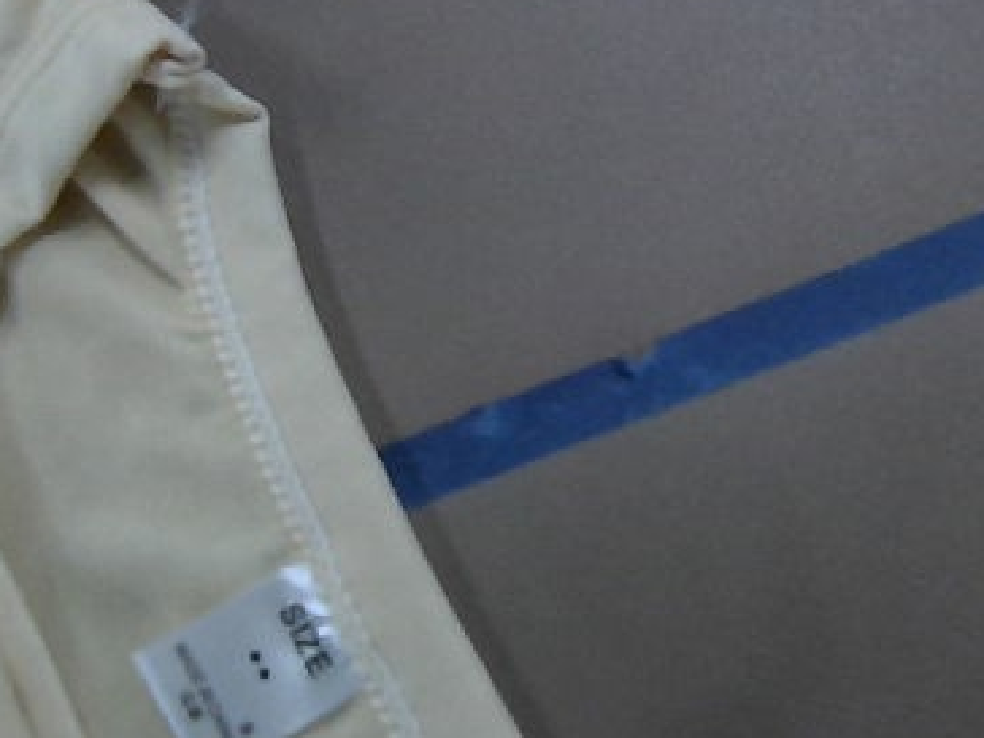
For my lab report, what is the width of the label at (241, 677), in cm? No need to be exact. 3 cm
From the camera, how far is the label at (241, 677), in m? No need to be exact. 0.17 m
